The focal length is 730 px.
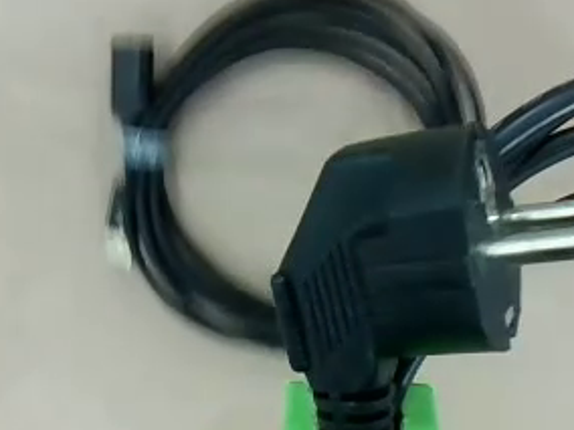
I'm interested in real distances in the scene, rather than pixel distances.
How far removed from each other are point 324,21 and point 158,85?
0.07 meters

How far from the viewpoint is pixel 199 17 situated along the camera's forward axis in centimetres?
30.1

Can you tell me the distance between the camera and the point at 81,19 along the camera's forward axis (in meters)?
0.30

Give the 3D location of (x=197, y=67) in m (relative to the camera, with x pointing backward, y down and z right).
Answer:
(-0.291, -0.060, -0.037)

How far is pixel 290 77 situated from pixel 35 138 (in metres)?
0.11

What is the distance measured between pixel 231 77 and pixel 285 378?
13.9cm

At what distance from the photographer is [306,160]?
315 mm

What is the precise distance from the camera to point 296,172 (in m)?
0.32

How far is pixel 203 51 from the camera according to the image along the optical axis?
0.29 metres

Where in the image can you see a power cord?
(393, 275)

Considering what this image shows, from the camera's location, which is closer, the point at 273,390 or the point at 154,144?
the point at 154,144

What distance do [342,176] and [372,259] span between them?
0.01m

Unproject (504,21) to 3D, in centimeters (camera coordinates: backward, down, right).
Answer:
(-30.6, -8.7, 9.5)

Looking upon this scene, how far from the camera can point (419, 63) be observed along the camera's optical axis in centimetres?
30.0

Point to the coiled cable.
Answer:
(158, 192)

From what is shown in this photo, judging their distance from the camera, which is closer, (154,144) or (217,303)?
(154,144)

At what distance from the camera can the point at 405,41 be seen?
0.977ft

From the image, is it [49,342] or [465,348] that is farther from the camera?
[49,342]

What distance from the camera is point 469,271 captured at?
0.357 feet
